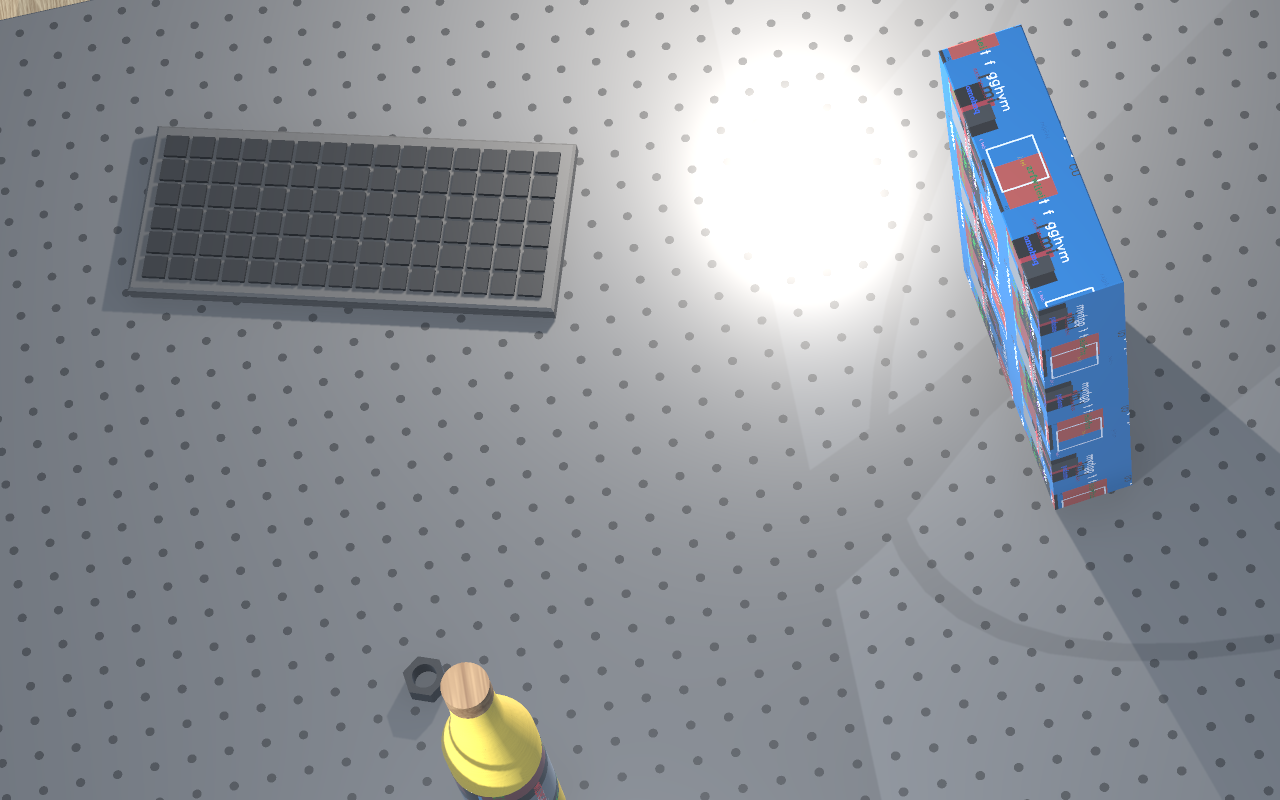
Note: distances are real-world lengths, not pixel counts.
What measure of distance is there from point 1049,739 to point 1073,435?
199 millimetres

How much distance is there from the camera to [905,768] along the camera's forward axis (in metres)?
2.71

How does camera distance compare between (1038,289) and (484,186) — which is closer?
(1038,289)

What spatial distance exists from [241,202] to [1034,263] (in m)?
0.66

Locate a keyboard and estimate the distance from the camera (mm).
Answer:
[355,221], 2911 mm

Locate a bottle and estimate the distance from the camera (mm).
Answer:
(493,742), 2568 mm

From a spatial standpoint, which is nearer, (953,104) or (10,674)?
(953,104)

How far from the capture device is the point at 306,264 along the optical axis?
2.90m

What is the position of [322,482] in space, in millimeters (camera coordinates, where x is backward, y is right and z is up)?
(-2848, -215, -56)

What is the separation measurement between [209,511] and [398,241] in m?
0.23

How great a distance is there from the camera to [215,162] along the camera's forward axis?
2944 mm

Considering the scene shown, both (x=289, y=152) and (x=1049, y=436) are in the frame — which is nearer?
(x=1049, y=436)

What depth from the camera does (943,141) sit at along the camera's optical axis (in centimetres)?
290.0

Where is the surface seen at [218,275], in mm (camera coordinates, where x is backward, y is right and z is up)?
(-2908, -292, 86)

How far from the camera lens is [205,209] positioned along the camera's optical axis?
2933 millimetres

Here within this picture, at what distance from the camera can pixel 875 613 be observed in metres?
2.76

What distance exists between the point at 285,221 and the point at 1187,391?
0.63 metres

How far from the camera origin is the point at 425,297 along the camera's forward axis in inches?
113.48

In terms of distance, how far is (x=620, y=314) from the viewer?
287.4cm
